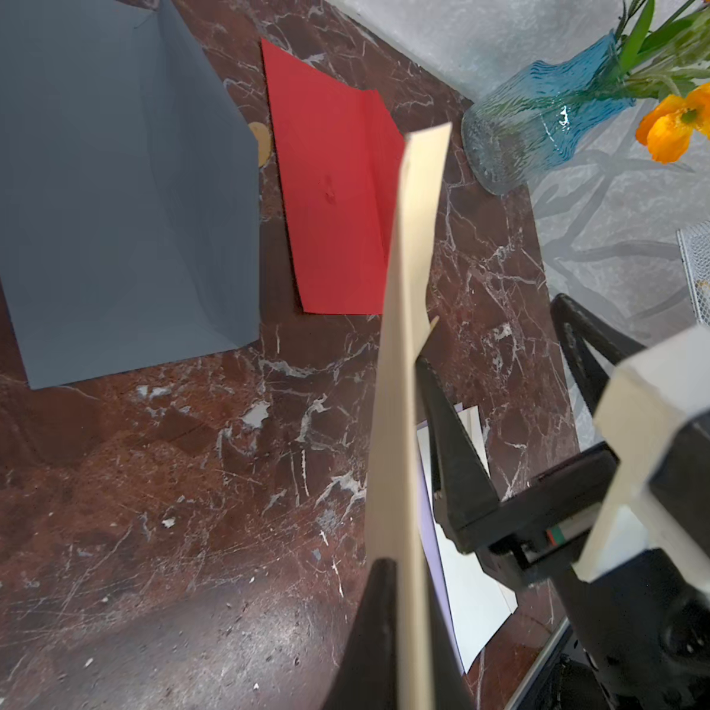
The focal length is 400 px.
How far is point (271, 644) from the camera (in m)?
0.26
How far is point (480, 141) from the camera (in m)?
0.57
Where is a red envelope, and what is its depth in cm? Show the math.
Pixel: (338, 136)
Endpoints: (331, 77), (362, 314)
Size in the image = sqrt((362 - 331)**2 + (314 - 77)**2) = 239 px
Real size ~ 21.9 cm
Depth = focal length * real size / size in the image = 400 * 21.9 / 239 = 36.7 cm
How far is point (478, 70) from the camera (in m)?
0.60
